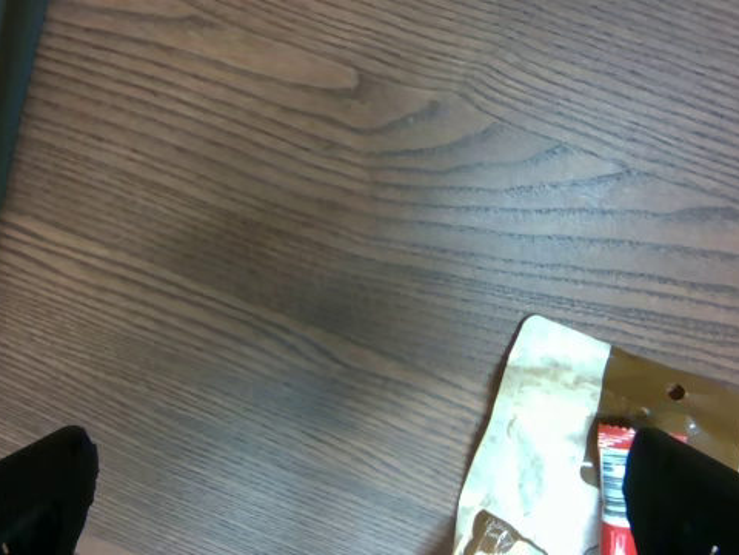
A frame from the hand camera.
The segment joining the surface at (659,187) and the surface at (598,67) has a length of 62 mm.
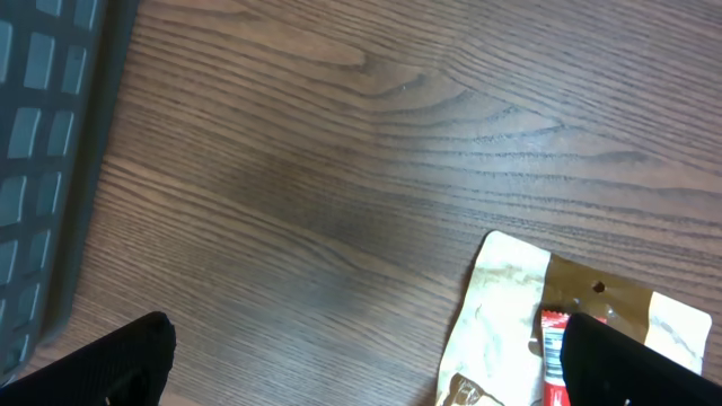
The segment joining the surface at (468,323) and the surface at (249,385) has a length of 169 mm.
